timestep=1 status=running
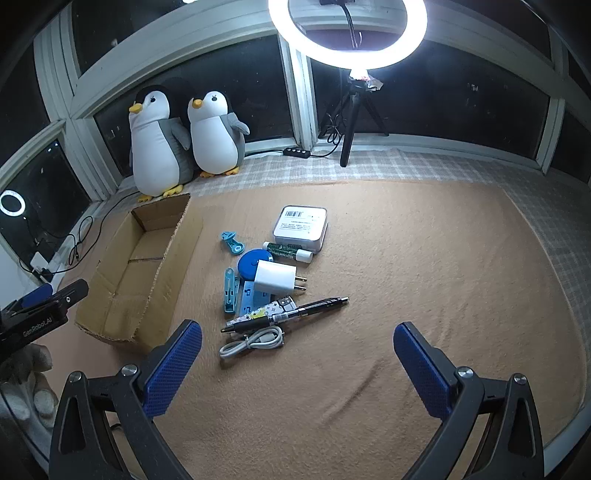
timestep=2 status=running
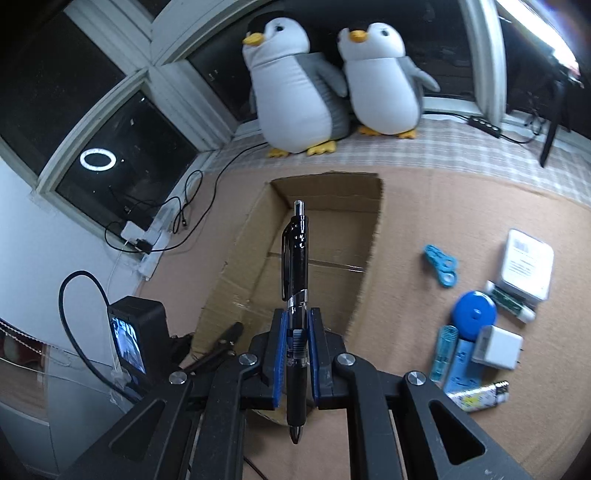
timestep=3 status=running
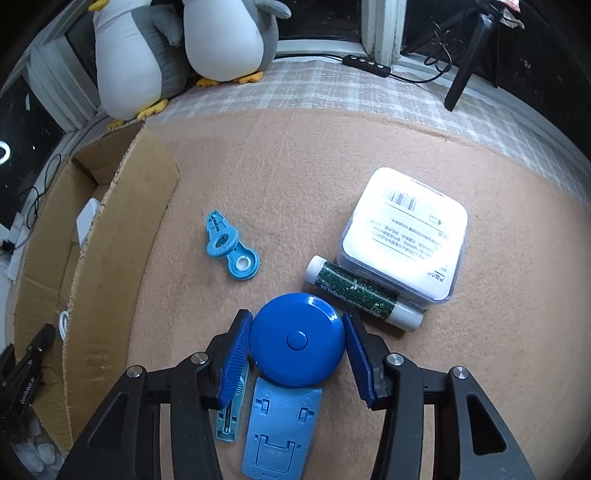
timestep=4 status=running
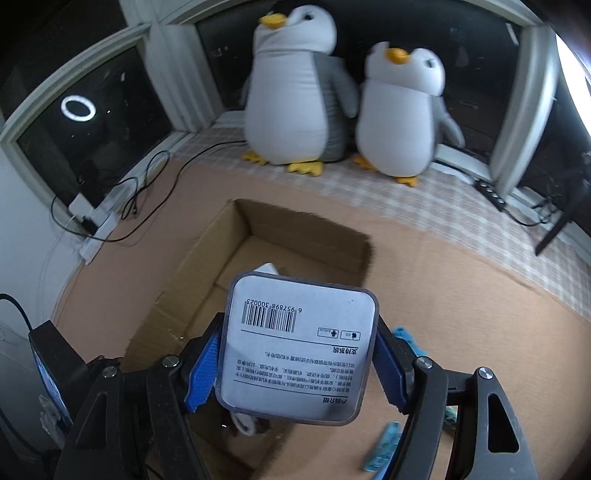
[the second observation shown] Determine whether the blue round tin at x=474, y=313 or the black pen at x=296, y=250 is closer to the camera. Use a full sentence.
Out of the blue round tin at x=474, y=313 and the black pen at x=296, y=250, closest to the camera is the black pen.
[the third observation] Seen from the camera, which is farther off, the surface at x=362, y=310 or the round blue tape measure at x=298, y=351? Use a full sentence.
Comparing the round blue tape measure at x=298, y=351 and the surface at x=362, y=310, the more distant object is the surface at x=362, y=310.
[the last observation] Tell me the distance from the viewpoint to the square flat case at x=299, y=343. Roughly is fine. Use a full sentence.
The square flat case at x=299, y=343 appears at a camera distance of 4 in.
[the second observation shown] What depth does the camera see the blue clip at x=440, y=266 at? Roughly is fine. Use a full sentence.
The depth of the blue clip at x=440, y=266 is 8 in.
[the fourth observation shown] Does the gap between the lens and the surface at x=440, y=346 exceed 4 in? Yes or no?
Yes
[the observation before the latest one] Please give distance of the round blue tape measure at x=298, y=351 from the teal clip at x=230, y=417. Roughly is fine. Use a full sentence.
The direct distance between the round blue tape measure at x=298, y=351 and the teal clip at x=230, y=417 works out to 2 in.
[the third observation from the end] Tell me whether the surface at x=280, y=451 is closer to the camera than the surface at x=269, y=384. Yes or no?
No
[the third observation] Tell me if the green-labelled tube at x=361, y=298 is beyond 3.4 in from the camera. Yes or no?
Yes
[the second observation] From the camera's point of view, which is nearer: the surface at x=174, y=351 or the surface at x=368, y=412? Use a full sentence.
Looking at the surface at x=174, y=351 and the surface at x=368, y=412, what sits nearer the lens is the surface at x=368, y=412.
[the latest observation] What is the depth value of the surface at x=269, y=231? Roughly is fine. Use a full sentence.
The camera sees the surface at x=269, y=231 at a depth of 11 in.
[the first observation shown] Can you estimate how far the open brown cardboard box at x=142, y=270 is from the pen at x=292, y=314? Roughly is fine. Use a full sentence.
The actual distance between the pen at x=292, y=314 and the open brown cardboard box at x=142, y=270 is close to 11 in.
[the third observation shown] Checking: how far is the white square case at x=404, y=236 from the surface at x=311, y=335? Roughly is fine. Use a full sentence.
A string stretched from the white square case at x=404, y=236 to the surface at x=311, y=335 would measure 3 in.
